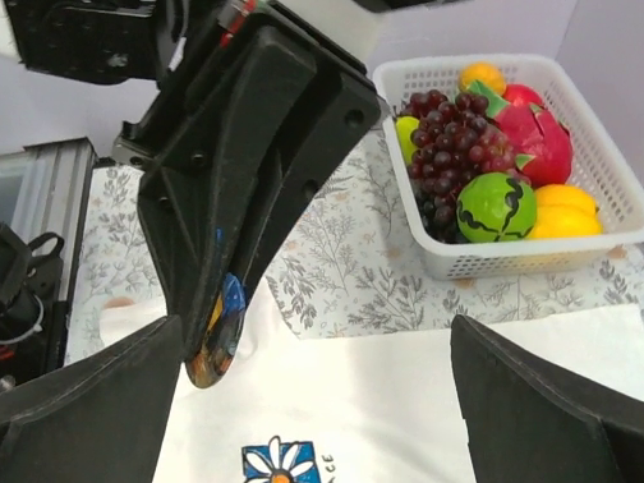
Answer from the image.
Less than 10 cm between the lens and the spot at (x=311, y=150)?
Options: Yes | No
No
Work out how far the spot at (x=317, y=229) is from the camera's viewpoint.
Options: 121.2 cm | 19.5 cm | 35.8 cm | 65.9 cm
65.9 cm
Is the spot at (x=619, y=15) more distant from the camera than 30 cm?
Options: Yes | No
Yes
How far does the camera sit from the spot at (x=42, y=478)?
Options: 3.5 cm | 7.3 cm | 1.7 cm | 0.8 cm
7.3 cm
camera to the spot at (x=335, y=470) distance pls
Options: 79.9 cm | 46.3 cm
46.3 cm
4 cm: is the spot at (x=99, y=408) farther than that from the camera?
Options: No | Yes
Yes
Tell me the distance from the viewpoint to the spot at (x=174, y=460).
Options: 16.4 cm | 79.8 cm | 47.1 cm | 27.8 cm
47.1 cm
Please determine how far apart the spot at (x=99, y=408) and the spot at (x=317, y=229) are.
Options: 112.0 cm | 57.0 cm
57.0 cm
